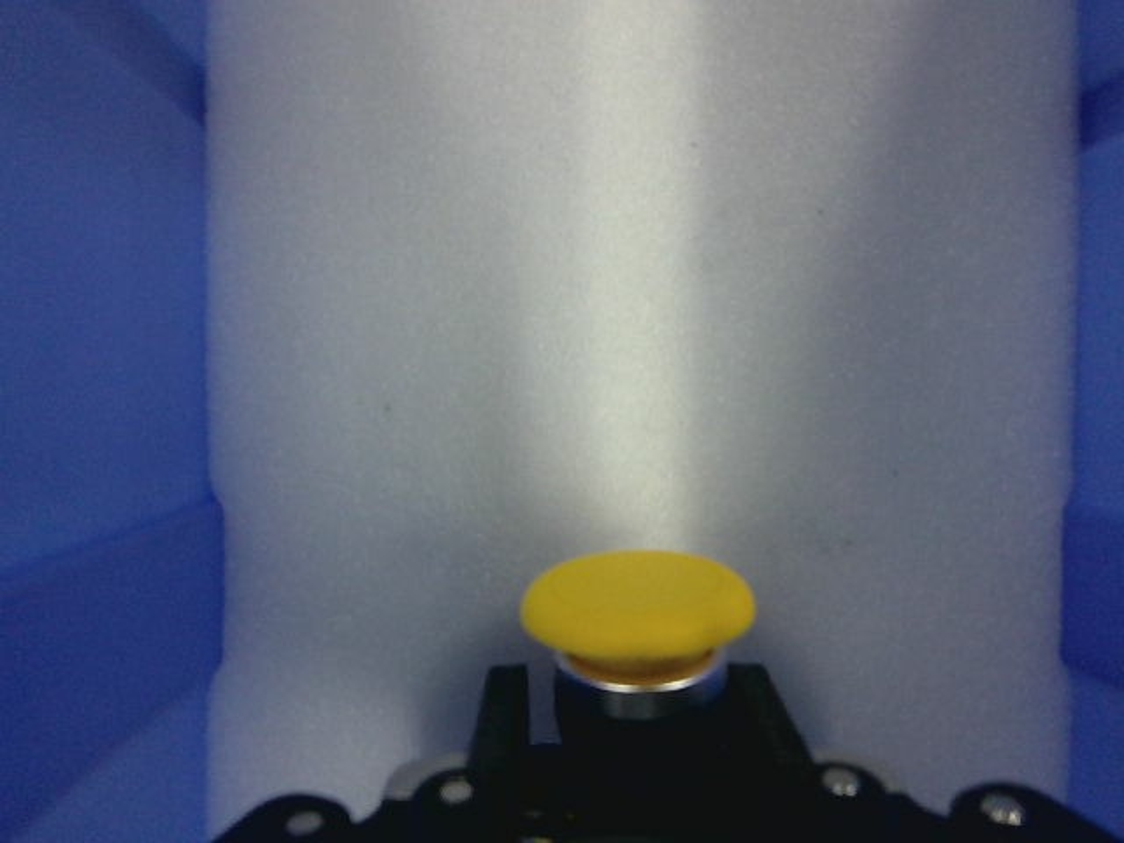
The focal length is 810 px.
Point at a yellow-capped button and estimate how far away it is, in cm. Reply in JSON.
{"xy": [638, 615], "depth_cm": 14.5}
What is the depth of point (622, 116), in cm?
16.4
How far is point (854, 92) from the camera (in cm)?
16.7
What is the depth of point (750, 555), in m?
0.167
